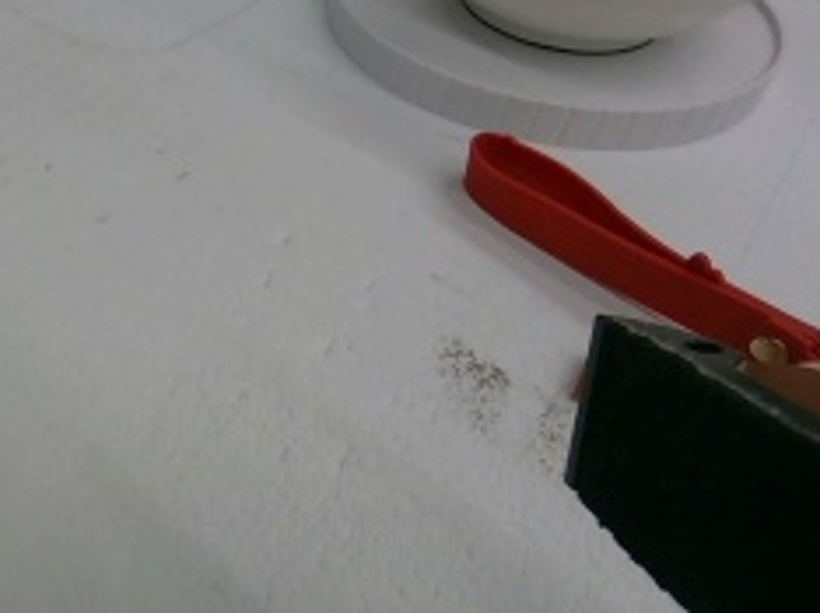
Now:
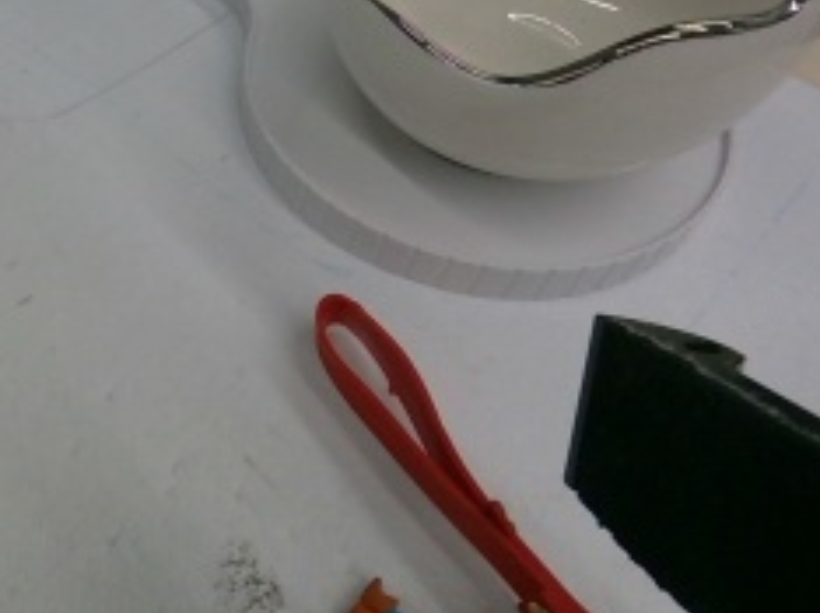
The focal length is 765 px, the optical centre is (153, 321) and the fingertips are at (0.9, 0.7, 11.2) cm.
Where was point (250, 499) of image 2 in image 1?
[447, 306]
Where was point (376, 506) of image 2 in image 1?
[568, 300]
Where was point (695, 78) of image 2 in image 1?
out of view
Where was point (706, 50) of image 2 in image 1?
out of view
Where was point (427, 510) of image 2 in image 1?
[616, 302]
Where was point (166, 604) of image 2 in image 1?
[399, 391]
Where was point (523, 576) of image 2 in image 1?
[743, 315]
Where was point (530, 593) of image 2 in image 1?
[753, 329]
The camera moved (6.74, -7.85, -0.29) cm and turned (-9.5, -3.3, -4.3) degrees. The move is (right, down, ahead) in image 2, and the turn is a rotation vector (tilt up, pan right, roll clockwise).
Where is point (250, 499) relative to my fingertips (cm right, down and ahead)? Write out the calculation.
In image 1: (447, 306)
Lens distortion: small
Corrected for the turn = (447, 306) rotated by (9.5, 3.3, 4.3) degrees = (509, 201)
Parallax in y = 201 − 499 = -298 px
Pixels from centre = 201 − 321 = -120 px
Depth = (focal length × move down − pixels from centre × move ahead) / parallax = (765 × (-7.85) − (-120) × (-0.29)) / (-298) = (-6005.25 − 34.8) / (-298) = -6040.05 / (-298) = 20.3 cm
Right of the camera = (x − centre x) × depth / focal length = (250 − 153) × 20.3 / 765 = 2.6 cm
Down from the camera = (y − centre y) × depth / focal length = (499 − 321) × 20.3 / 765 = 4.7 cm
From the fingertips = (right, down, depth) − fingertips = (2.6, 4.7, 20.3) − (0.9, 0.7, 11.2) = (1.7, 4.0, 9.1) cm
Between the fingers? no
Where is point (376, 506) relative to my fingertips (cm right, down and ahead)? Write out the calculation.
In image 1: (568, 300)
Lens distortion: small
Corrected for the turn = (568, 300) rotated by (9.5, 3.3, 4.3) degrees = (639, 203)
Parallax in y = 203 − 506 = -303 px
Pixels from centre = 203 − 321 = -118 px
Depth = (focal length × move down − pixels from centre × move ahead) / parallax = (765 × (-7.85) − (-118) × (-0.29)) / (-303) = (-6005.25 − 34.22) / (-303) = -6039.47 / (-303) = 19.9 cm
Right of the camera = (x − centre x) × depth / focal length = (376 − 153) × 19.9 / 765 = 5.8 cm
Down from the camera = (y − centre y) × depth / focal length = (506 − 321) × 19.9 / 765 = 4.8 cm
From the fingertips = (right, down, depth) − fingertips = (5.8, 4.8, 19.9) − (0.9, 0.7, 11.2) = (4.9, 4.1, 8.7) cm
Between the fingers? no
